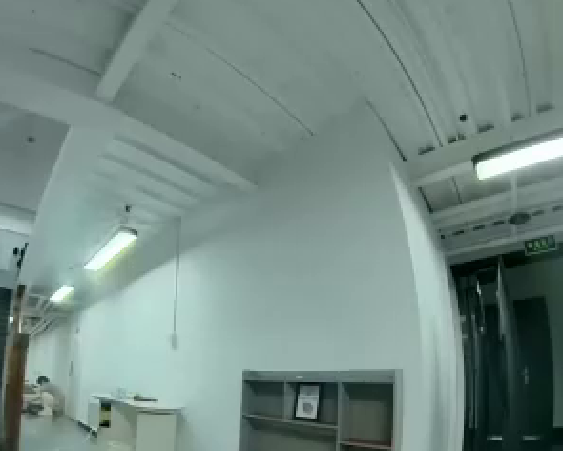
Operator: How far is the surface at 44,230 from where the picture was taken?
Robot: About 94.4 inches.
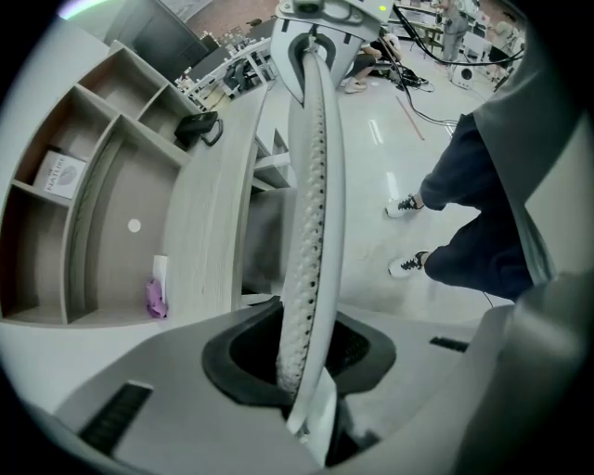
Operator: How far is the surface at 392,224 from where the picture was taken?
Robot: About 32.1 inches.
